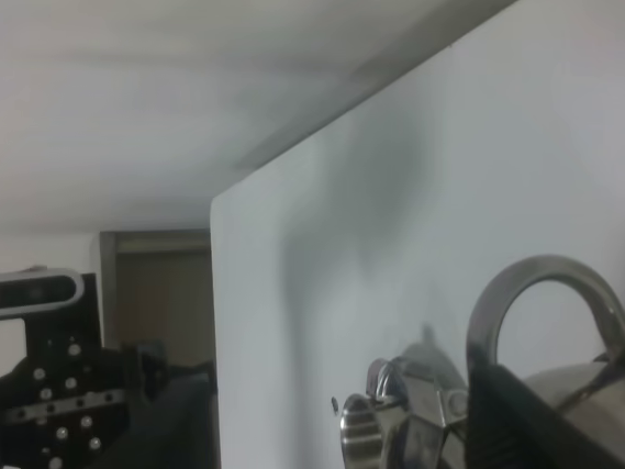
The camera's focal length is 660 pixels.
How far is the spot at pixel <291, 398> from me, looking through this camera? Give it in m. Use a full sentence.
Relative to the camera, the spot at pixel <291, 398> sits at a depth of 0.607 m.

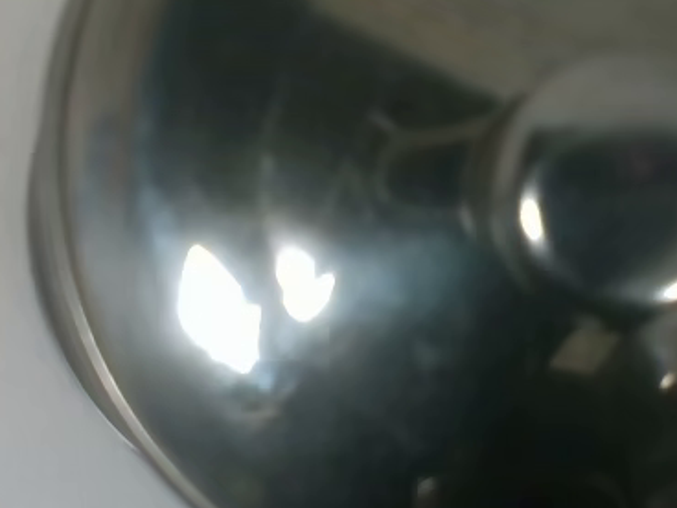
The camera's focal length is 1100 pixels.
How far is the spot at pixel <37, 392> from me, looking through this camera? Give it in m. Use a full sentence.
Relative to the camera, the spot at pixel <37, 392> sits at a depth of 0.177 m.

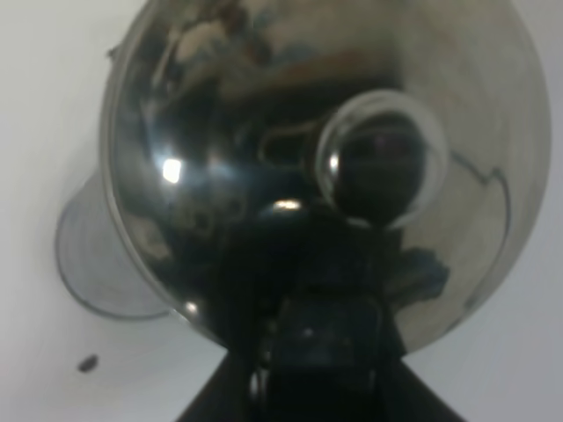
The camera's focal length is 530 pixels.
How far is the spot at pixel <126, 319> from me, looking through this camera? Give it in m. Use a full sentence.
Relative to the camera, the spot at pixel <126, 319> sits at a depth of 0.258 m.

